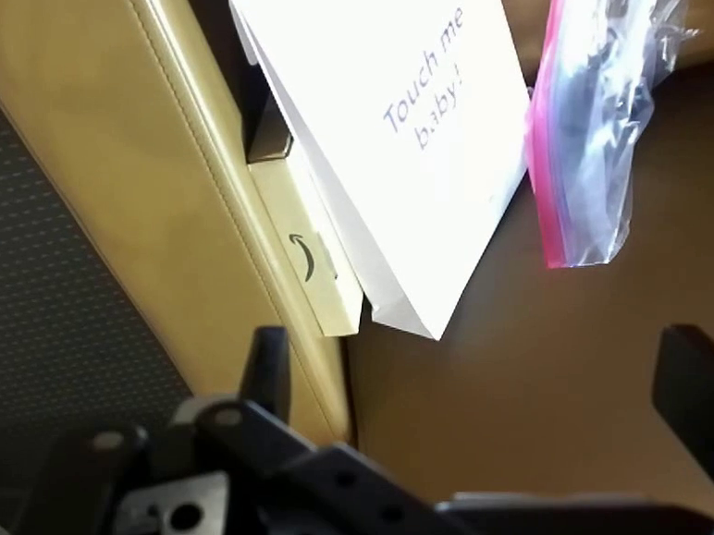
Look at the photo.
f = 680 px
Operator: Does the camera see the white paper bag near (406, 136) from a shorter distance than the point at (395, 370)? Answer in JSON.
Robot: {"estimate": true}
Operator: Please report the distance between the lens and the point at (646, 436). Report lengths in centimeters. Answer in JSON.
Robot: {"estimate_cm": 47.6}
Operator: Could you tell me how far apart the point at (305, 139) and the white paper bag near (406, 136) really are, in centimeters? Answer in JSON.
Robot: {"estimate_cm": 9.0}
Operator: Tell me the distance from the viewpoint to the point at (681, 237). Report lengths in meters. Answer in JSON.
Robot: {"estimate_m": 0.537}
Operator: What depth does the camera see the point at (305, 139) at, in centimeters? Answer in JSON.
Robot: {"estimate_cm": 39.3}
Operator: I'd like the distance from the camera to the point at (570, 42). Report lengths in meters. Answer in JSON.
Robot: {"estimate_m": 0.501}
